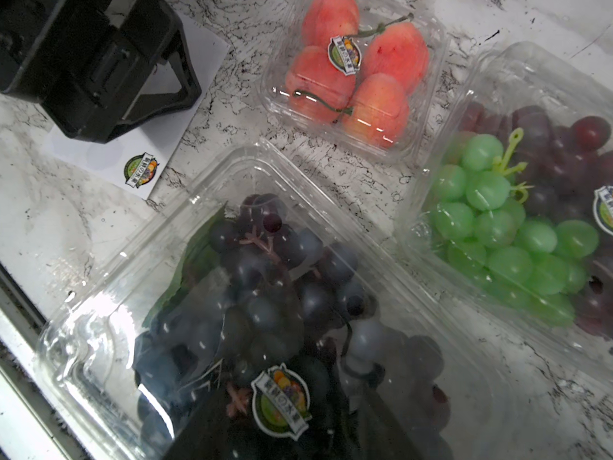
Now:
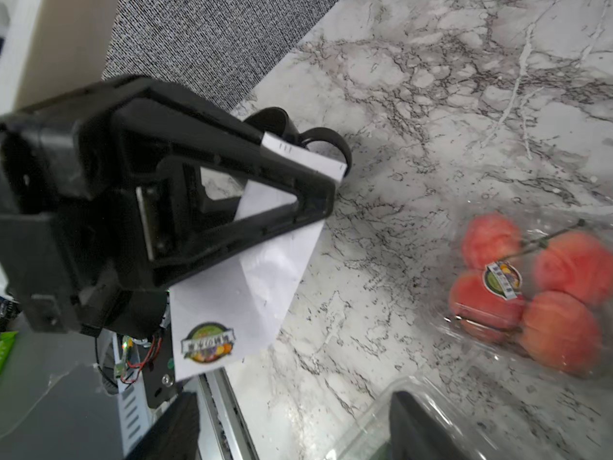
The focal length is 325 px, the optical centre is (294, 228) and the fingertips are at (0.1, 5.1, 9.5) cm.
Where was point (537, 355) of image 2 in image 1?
[362, 128]
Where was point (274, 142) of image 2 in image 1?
out of view
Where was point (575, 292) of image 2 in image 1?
[398, 76]
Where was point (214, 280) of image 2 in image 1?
out of view
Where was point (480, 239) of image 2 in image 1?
[328, 11]
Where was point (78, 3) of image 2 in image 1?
out of view
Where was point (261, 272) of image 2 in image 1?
out of view
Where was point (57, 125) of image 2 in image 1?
out of view
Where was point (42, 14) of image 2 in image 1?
out of view
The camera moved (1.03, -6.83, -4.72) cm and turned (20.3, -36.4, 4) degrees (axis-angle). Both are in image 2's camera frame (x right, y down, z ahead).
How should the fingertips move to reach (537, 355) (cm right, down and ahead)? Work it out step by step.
Same point in image 1: (362, 128)
Lens distortion: small, but non-square pixels can throw off triangulation
Depth by eye ~ 18.8 cm
Right of the camera ~ 14.1 cm
Down from the camera ~ 6.9 cm
Offset = (right, down, depth) - fingertips = (14.1, 6.9, 18.8) - (0.1, 5.1, 9.5) = (14.0, 1.8, 9.3) cm
If I closed now, would that point be between the fingertips? no
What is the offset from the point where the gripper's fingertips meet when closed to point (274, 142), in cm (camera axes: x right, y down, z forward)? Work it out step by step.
Same point in image 1: out of view, so can't triangulate
Depth by eye ~ 12.7 cm
Right of the camera ~ -0.8 cm
Down from the camera ~ -3.1 cm
Offset = (right, down, depth) - fingertips = (-0.8, -3.1, 12.7) - (0.1, 5.1, 9.5) = (-0.9, -8.2, 3.2) cm
If I closed now, would that point be between the fingertips? no
